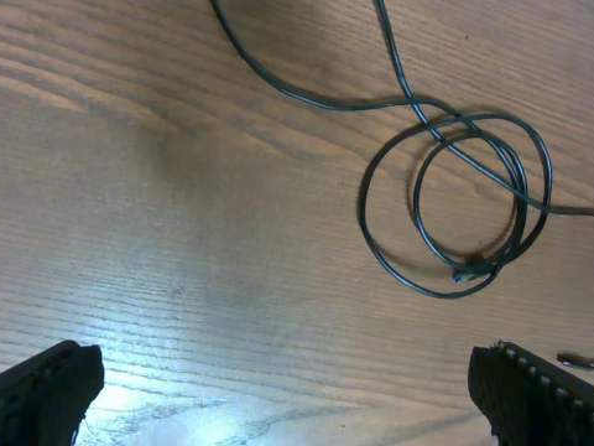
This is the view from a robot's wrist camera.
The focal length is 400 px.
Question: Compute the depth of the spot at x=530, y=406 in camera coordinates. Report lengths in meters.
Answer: 0.077

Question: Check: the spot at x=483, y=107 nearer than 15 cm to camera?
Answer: no

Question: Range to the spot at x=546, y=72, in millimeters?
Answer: 360

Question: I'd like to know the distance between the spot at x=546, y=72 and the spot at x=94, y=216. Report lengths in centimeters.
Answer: 39.1

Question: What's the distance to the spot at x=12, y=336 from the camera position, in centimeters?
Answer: 24.7

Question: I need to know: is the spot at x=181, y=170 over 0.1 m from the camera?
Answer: yes

